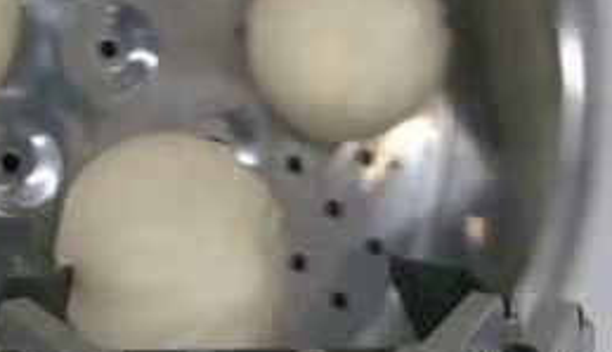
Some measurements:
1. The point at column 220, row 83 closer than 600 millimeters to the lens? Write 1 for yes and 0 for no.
1
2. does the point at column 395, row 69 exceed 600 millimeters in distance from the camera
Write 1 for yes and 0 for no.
0
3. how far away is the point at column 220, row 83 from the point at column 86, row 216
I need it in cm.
Looks like 7.2 centimeters.
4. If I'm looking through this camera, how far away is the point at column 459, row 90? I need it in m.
0.298 meters, roughly.
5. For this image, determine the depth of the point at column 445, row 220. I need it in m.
Somewhere near 0.300 meters.
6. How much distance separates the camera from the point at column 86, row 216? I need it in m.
Looks like 0.241 meters.
